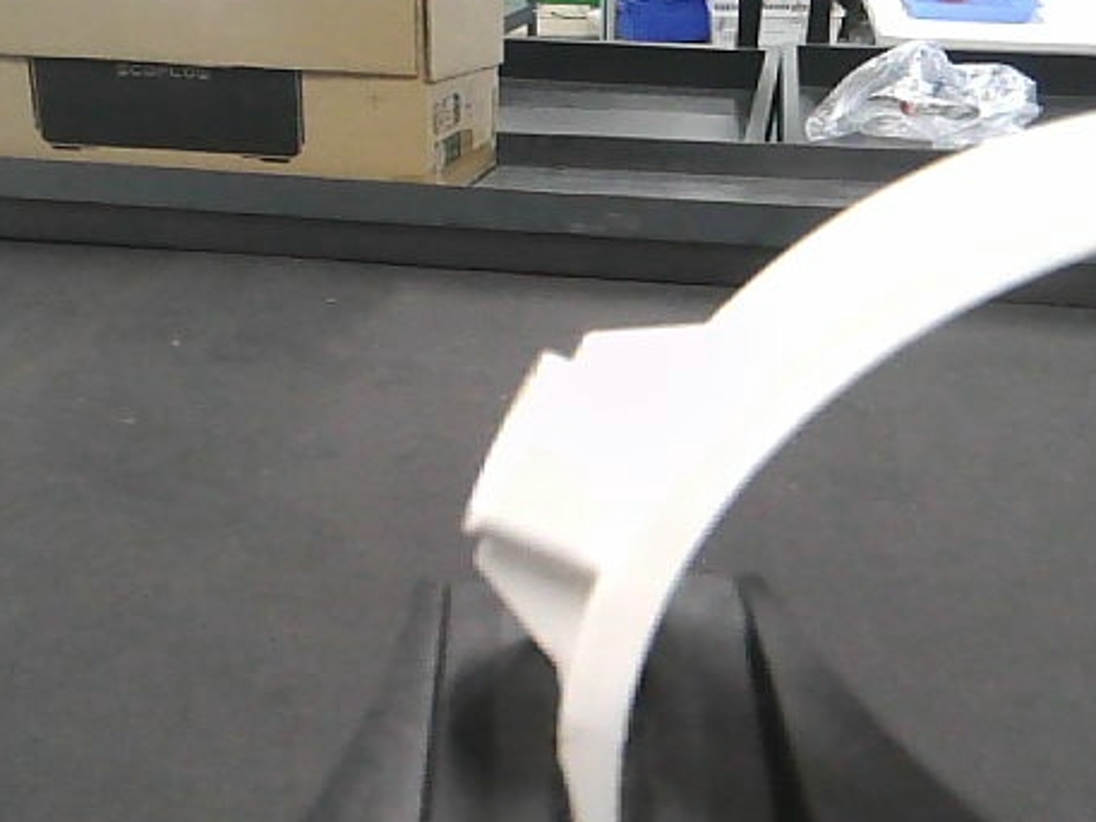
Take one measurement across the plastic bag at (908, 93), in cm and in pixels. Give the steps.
Actual size ≈ 26.6 cm
Edge pixels: (835, 89), (1033, 100)
Apparent size = √((1033 − 835)² + (100 − 89)²) = 198 px
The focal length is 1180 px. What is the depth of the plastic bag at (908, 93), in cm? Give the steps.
Distance = focal length × actual size / apparent size = 1180 × 26.6 / 198 = 158.5 cm
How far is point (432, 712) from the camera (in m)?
0.091
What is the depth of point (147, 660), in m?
0.594
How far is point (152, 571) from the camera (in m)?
0.655
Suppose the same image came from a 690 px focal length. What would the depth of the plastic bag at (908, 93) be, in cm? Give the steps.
Distance = focal length × actual size / apparent size = 690 × 26.6 / 198 = 92.7 cm
